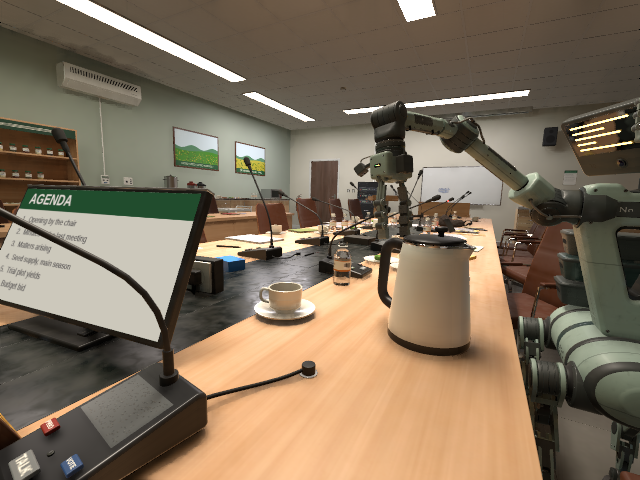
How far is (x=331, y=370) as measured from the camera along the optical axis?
50.3cm

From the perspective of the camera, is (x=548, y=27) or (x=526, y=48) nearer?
(x=548, y=27)

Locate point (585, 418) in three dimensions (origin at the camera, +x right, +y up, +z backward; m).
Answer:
(1.283, -0.862, -1.509)

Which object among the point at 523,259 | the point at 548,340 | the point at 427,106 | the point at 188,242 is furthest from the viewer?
the point at 427,106

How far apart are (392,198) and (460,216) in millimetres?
1911

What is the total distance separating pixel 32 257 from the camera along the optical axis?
665 millimetres

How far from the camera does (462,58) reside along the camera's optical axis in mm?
4423

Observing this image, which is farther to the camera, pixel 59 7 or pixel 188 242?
pixel 59 7

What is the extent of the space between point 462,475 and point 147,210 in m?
0.619

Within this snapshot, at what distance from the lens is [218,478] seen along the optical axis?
1.007 feet

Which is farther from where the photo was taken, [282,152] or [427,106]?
[282,152]

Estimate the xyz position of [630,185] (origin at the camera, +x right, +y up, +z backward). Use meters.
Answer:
(6.078, 1.067, -6.114)

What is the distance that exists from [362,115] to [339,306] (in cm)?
762.0

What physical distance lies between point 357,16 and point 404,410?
4.071 m

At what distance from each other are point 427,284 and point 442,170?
7856mm

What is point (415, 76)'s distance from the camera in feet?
16.727

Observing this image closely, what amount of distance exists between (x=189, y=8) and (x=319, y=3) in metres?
1.420

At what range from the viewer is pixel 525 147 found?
6.840 meters

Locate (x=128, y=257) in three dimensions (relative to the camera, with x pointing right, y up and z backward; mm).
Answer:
(-349, -32, -570)

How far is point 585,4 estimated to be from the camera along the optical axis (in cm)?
313.0

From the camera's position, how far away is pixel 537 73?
484.5 centimetres

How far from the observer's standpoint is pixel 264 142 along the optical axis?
8534 millimetres

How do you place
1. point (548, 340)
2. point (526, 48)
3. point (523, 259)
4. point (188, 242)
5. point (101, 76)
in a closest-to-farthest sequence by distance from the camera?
point (188, 242)
point (548, 340)
point (523, 259)
point (526, 48)
point (101, 76)
